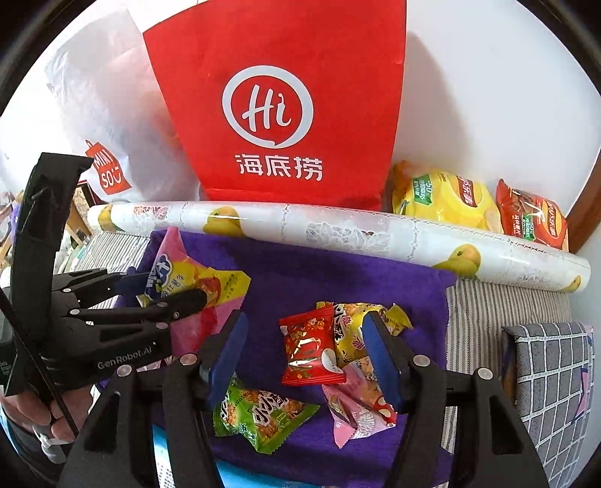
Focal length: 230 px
Q1. What's the distance between the pink packet at [357, 405] and the red snack packet at [310, 347]? Tell me briefly.
A1. Straight line: 6.2 centimeters.

Q2. Is the red snack packet at [310, 347] nearer the camera than the towel at [319, 278], or is it the reverse? Answer in a sentence.
A2. The red snack packet is nearer.

Q3. I'm trying to figure out if the green packet at [259, 413] or the rolled fruit-print sheet at [338, 233] is closer to the camera. Which? Answer in a sentence.
A3. The green packet is closer.

Q4. From where this photo was taken, how far away is the red paper bag at [286, 105]? Answer in a sentence.
A4. The red paper bag at [286, 105] sits about 16.2 centimeters away.

Q5. Which is nearer in depth, point [195, 209] or the pink packet at [357, 405]? Tell me briefly.
A5. Looks like the pink packet at [357, 405].

Q6. point [343, 151] or point [234, 321] nearer to camera
Answer in a sentence.
A6. Point [234, 321] is the nearer one.

Q7. Check which of point [422, 197] and point [261, 100] is farther from the camera. Answer in a sentence.
A7. Point [422, 197] is more distant.

Q8. What distance separates point [345, 212] from the camera? Answer in a sentence.
A8. I'd say 21.0 centimeters.

